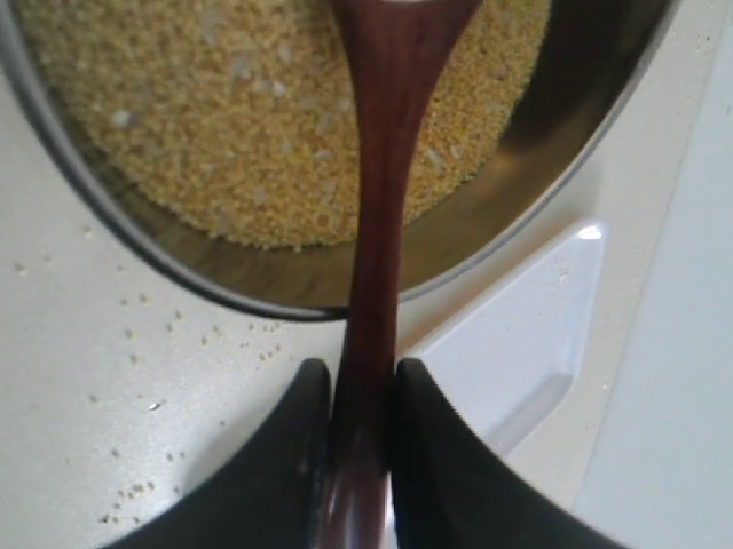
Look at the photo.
Q: please estimate depth for pixel 229,516
A: 6.5 cm
Q: Between pixel 533,333 and pixel 339,532, what's closest to the camera?
A: Pixel 339,532
Q: Please estimate how far pixel 226,254 lies from pixel 533,333.
A: 28.7 cm
Q: I'm wondering how far pixel 339,532 is from pixel 229,516.
A: 4.1 cm
Q: What's the length of the vector from pixel 343,111 to pixel 293,101?
A: 1.4 cm
